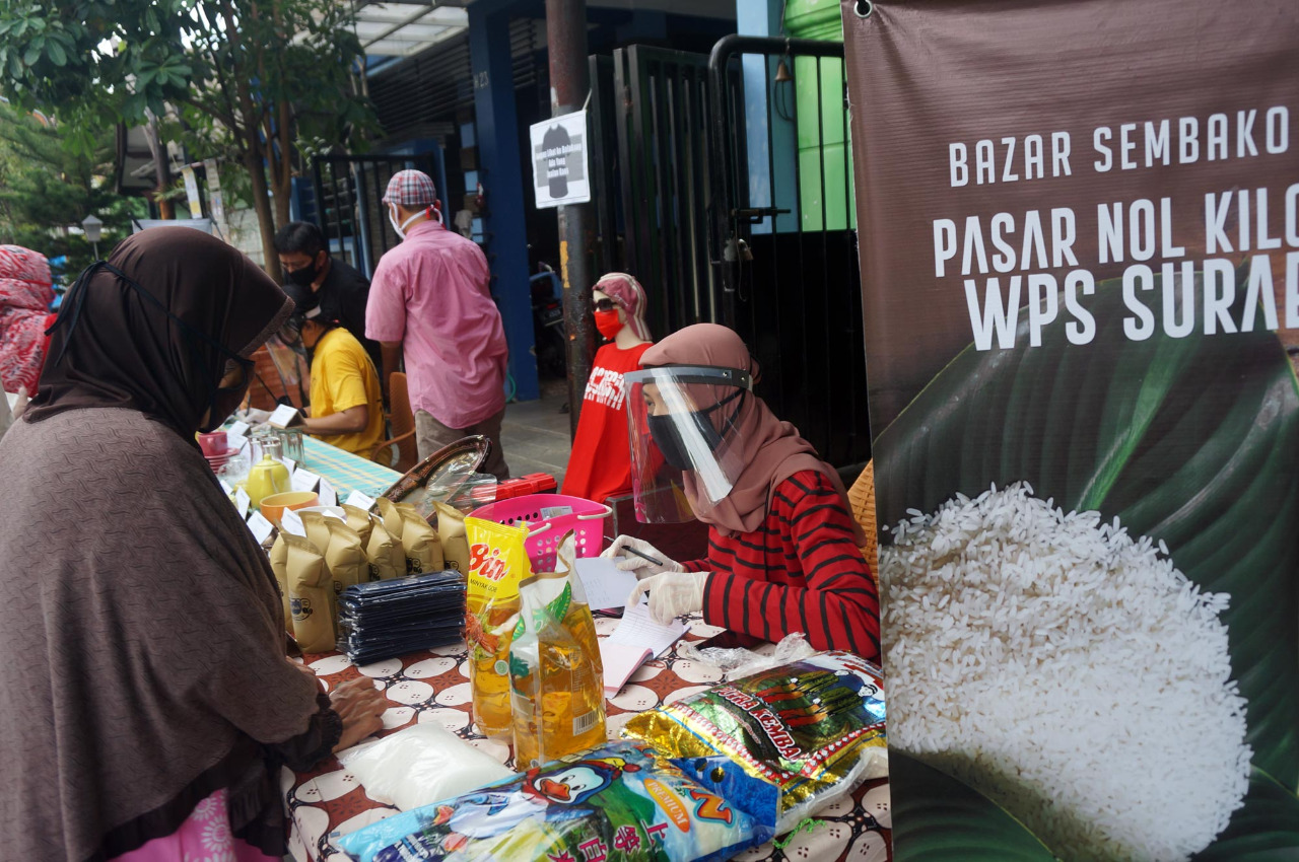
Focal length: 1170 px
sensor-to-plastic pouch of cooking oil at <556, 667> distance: 1.5 metres
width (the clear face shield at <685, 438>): 0.3 metres
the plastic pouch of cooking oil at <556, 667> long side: 0.3 metres
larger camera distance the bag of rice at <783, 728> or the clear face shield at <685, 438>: the clear face shield
